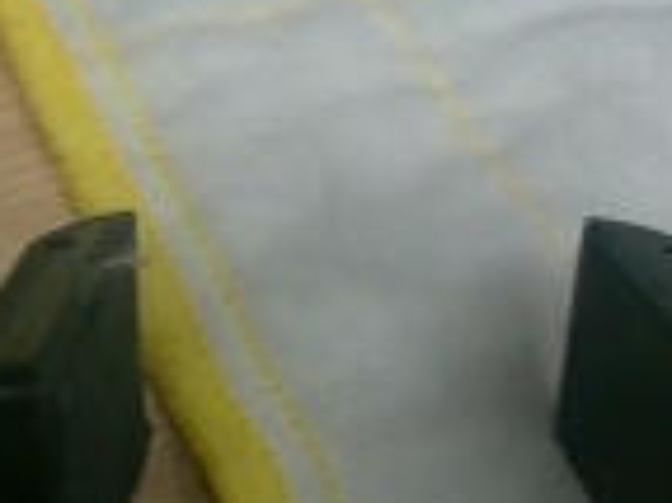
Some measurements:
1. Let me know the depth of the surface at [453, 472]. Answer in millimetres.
100 mm
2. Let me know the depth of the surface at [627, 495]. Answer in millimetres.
85 mm
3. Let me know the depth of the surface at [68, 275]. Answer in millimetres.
85 mm
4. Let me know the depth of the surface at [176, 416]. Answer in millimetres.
100 mm
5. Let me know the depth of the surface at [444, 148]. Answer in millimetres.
129 mm
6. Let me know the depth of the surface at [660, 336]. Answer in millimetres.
80 mm
